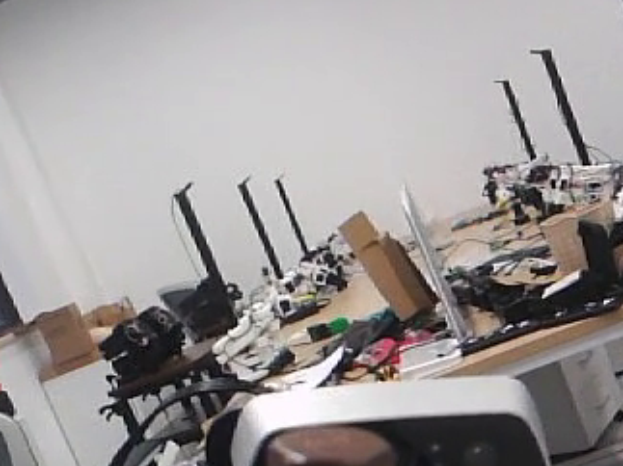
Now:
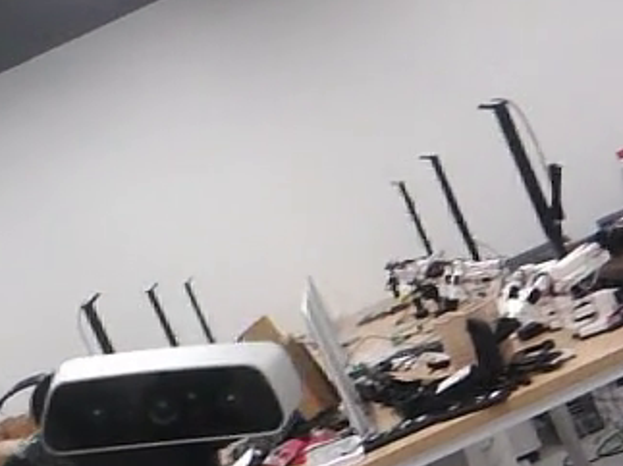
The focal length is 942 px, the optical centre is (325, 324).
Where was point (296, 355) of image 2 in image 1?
[392, 255]
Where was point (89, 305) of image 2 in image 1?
[182, 194]
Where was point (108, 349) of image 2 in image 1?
[200, 241]
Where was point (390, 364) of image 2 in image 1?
[490, 268]
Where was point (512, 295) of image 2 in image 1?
out of view
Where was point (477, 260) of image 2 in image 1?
[586, 165]
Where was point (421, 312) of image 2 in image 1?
[521, 219]
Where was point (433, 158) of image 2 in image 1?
[544, 53]
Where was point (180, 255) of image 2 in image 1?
[270, 149]
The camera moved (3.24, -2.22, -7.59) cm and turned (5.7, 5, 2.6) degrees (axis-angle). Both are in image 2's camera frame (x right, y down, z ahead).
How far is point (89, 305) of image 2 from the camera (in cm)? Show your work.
In image 1: (182, 194)
Lens distortion: small
Without the rotation = (182, 194) rotated by (-5.7, -5, -2.6) degrees = (94, 296)
Shift in y = 296 − 305 = -9 px, too small to triangulate
Estimated depth ≈ 297.8 cm
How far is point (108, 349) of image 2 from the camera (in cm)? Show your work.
In image 1: (200, 241)
Lens distortion: small
Without the rotation = (200, 241) rotated by (-5.7, -5, -2.6) degrees = (114, 342)
Shift in y = 342 − 349 = -7 px, too small to triangulate
Estimated depth ≈ 310.2 cm
